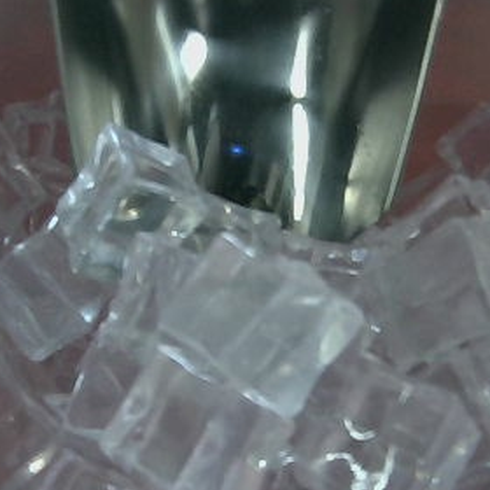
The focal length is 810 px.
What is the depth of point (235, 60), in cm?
18.6
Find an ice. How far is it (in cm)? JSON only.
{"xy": [252, 321], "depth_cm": 14.2}
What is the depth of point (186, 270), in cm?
14.8
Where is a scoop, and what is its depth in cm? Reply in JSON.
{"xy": [245, 18], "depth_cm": 18.1}
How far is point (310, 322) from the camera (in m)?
0.14
